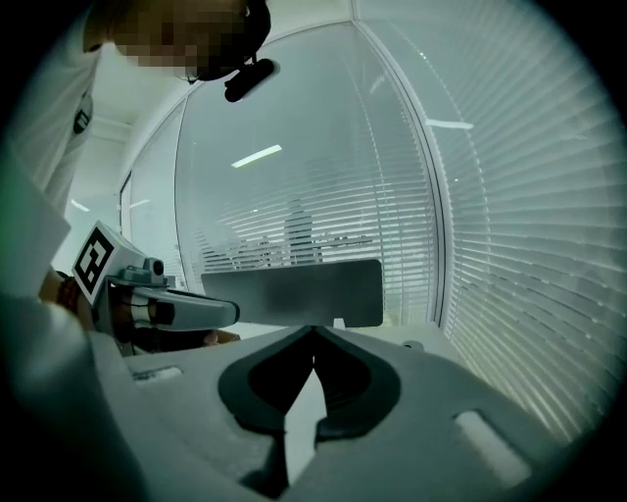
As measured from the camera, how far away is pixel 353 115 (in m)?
0.411

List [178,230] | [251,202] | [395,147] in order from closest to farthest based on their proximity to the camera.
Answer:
[395,147] → [251,202] → [178,230]

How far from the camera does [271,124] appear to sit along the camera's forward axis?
0.484m

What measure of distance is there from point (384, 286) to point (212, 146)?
988 mm

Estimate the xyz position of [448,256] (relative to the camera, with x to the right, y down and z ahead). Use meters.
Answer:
(0.431, 0.024, 0.376)

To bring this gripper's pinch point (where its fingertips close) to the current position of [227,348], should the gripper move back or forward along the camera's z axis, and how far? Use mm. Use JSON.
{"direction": "back", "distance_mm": 49}

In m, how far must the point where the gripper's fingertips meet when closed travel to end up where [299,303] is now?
0.407

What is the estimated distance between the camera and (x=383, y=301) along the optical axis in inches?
17.00

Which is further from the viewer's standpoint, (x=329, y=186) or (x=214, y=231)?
(x=214, y=231)

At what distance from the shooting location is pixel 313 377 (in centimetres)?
28.4

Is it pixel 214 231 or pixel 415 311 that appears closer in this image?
pixel 415 311

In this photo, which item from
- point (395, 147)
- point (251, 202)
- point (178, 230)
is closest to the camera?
point (395, 147)

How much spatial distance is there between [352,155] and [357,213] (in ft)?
0.650

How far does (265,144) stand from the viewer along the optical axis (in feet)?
1.647

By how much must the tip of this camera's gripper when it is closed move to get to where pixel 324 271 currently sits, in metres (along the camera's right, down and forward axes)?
(0.043, 0.017, 0.352)

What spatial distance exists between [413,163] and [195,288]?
45.72 inches

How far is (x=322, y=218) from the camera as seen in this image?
1.603 feet

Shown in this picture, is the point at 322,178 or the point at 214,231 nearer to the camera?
the point at 322,178

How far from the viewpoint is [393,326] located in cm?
41.0

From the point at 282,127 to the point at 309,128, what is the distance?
0.111m

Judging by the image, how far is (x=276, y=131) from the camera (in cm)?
48.4

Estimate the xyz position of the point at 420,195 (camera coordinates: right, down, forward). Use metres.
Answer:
(0.346, -0.171, 0.400)

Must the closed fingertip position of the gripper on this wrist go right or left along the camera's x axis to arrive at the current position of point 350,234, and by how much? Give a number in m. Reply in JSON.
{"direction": "right", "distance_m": 0.128}

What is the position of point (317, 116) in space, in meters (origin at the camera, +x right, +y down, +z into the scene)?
(0.017, -0.492, 0.439)

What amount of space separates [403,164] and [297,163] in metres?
0.361

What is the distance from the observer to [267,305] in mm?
525

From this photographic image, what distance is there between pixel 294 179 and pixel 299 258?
0.280m
